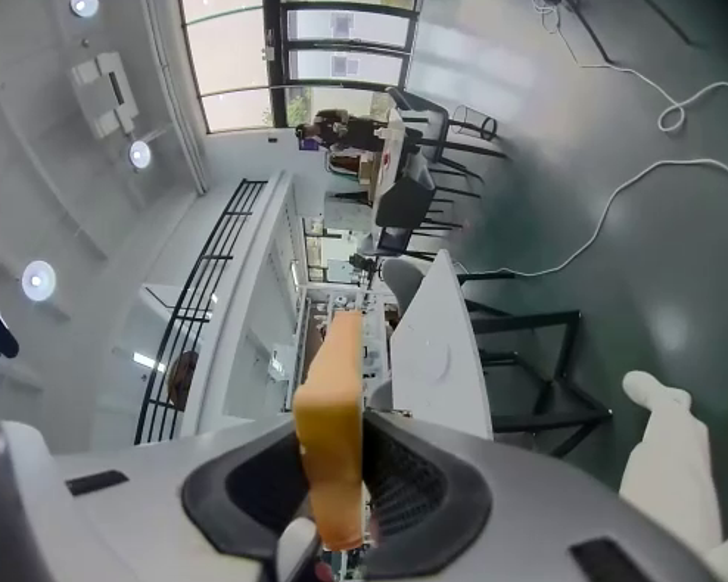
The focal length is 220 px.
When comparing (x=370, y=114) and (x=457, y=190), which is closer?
(x=457, y=190)

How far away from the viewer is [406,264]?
1.288m

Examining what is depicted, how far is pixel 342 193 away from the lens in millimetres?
5072

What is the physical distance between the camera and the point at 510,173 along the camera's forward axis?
1.243 metres

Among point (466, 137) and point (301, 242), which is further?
point (301, 242)

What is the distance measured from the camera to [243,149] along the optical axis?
163.50 inches

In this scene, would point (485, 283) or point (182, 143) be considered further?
point (182, 143)

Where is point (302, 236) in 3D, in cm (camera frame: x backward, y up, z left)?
(-600.7, 154.5, 168.6)

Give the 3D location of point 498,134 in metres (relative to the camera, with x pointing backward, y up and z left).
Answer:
(-1.314, 1.110, -0.972)

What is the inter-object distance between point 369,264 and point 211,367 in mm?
4641

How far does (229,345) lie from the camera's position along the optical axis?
100.93 inches

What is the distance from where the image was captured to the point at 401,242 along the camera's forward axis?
2.148m

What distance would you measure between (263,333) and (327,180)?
365.6 centimetres

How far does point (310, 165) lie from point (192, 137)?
2.786 m

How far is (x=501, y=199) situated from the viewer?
134.7 centimetres

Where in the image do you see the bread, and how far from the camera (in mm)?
[332, 407], 76 mm

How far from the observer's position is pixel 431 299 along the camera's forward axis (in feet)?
2.447

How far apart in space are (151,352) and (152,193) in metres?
3.585
